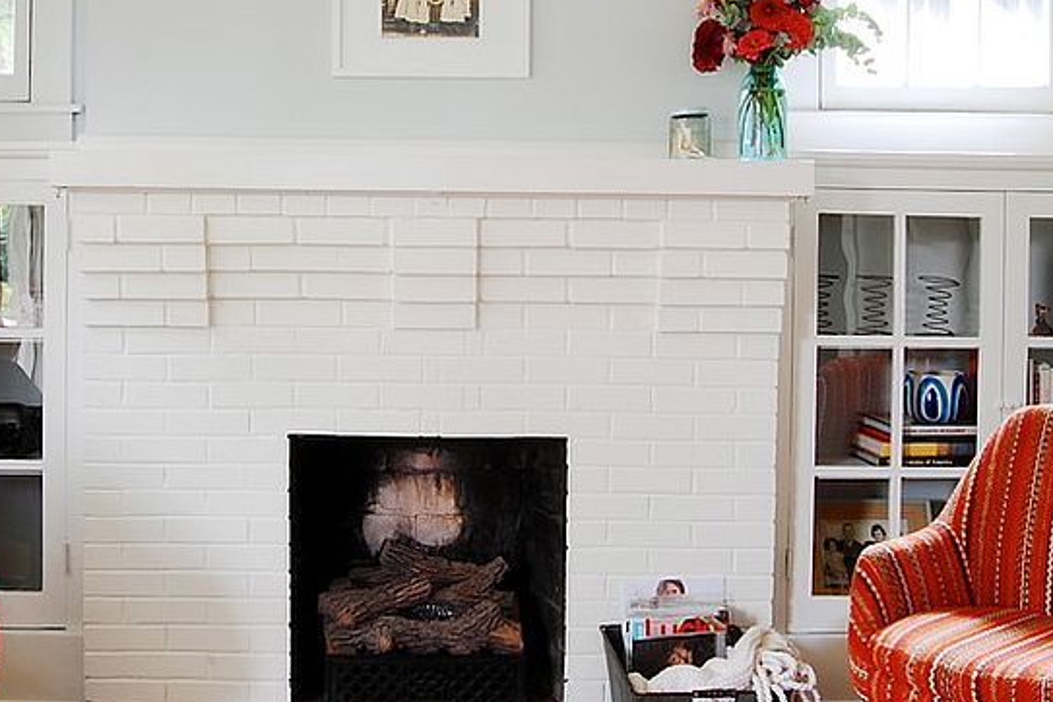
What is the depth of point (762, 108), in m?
3.328
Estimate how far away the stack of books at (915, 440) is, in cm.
357.0
